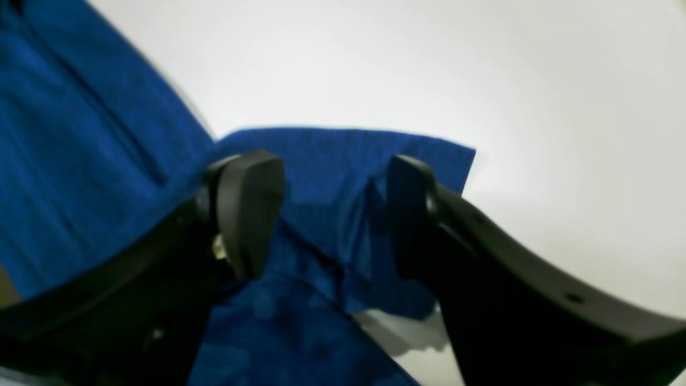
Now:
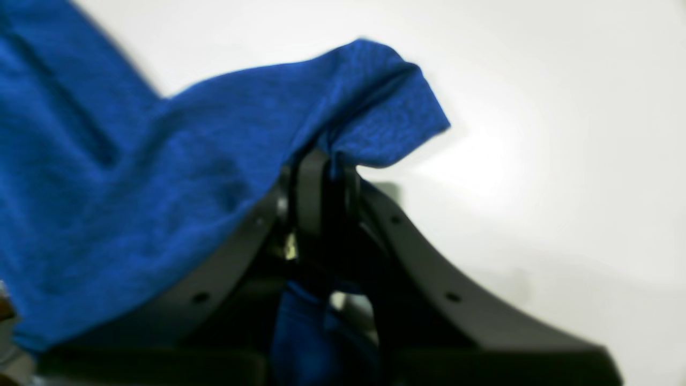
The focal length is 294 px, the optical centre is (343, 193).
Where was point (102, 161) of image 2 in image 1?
[153, 178]
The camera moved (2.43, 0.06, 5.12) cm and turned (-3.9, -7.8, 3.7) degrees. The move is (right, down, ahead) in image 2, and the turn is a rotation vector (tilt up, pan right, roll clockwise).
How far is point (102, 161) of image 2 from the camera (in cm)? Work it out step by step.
Match in image 1: (153, 178)
Lens distortion: small
With the camera's turn undone = (153, 178) rotated by (3.9, 7.8, -3.7) degrees = (204, 170)
Parallax in x = 204 - 102 = 102 px
Pixels from centre = 204 - 343 = -139 px
Depth = (focal length * move right - pixels from centre * move ahead) / parallax = (294 * 2.43 - (-139) * 5.12) / 102 = (714.42 - (-711.68)) / 102 = 1426.1 / 102 = 14.0 cm
